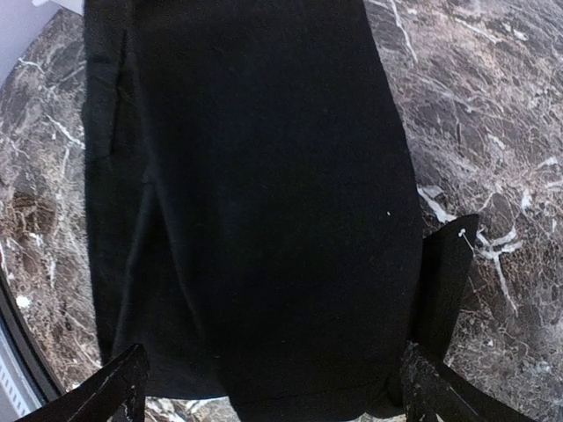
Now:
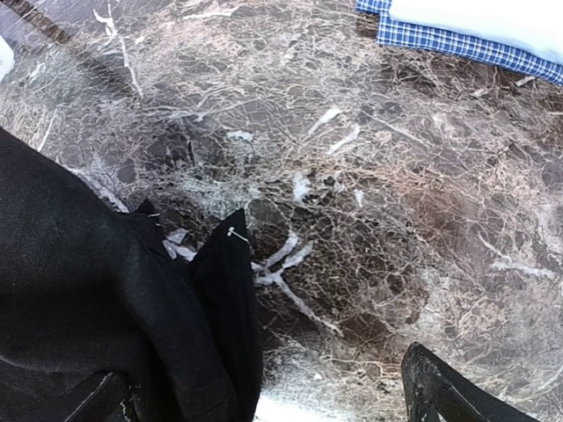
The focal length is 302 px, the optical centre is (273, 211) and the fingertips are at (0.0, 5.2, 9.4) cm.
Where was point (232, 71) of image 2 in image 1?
[496, 89]
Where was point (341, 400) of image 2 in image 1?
[495, 368]
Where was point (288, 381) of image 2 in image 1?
[470, 341]
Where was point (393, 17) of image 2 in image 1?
out of view
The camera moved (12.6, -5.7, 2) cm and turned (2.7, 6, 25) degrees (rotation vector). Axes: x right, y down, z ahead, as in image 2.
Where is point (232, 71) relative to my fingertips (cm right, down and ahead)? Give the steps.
In image 1: (496, 89)
Lens distortion: too large to triangulate
Estimated depth: about 17.7 cm
Right of the camera: about -2.6 cm
Down from the camera: about -8.9 cm
Offset = (right, down, depth) - fingertips = (-2.6, -8.9, 17.7) - (0.0, 5.2, 9.4) = (-2.6, -14.1, 8.3) cm
Between the fingers? no
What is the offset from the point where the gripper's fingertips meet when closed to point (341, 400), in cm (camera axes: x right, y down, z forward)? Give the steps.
In image 1: (495, 368)
Lens distortion: too large to triangulate
Estimated depth: about 13.4 cm
Right of the camera: about 3.6 cm
Down from the camera: about 9.9 cm
Offset = (right, down, depth) - fingertips = (3.6, 9.9, 13.4) - (0.0, 5.2, 9.4) = (3.6, 4.7, 4.0) cm
Between the fingers? no
